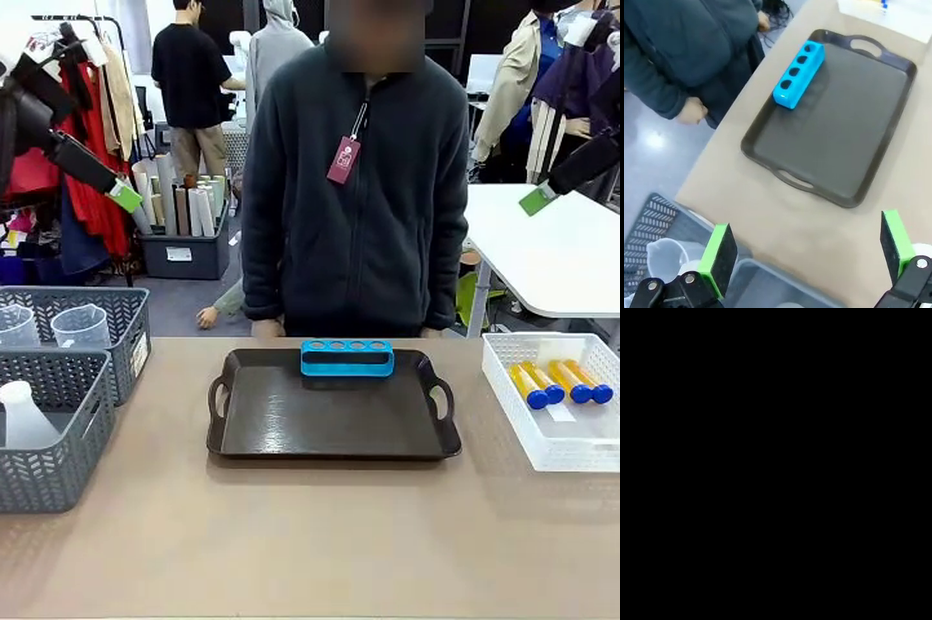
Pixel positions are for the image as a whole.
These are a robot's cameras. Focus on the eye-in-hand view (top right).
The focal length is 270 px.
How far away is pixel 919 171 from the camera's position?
1.703 ft

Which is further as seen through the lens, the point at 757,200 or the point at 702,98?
the point at 702,98

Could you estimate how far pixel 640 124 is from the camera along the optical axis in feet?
6.081

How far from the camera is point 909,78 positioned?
1.902 ft

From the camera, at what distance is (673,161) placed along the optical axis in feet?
5.518

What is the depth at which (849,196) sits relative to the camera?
53.0cm

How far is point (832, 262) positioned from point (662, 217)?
0.370m

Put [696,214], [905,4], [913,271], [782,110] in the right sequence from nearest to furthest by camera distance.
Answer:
1. [913,271]
2. [696,214]
3. [782,110]
4. [905,4]

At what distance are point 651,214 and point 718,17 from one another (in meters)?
0.474

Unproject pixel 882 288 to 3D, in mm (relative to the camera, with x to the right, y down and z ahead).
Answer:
(207, 268, 460)

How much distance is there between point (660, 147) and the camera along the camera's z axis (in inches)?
68.57

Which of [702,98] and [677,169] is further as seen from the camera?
[677,169]

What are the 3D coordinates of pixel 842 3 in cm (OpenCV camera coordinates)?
(17.9, -41.8, 65.1)

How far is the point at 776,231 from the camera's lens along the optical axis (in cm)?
53.9

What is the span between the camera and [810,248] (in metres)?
0.515

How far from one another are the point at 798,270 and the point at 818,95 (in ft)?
1.283

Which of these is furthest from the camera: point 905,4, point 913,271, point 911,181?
point 905,4

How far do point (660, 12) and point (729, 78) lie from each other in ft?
1.019

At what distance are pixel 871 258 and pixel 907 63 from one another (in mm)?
461

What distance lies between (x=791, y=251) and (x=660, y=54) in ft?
1.740

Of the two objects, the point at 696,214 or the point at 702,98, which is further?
the point at 702,98

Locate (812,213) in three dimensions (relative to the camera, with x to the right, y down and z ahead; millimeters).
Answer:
(70, 122, 538)

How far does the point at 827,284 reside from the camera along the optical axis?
485 mm
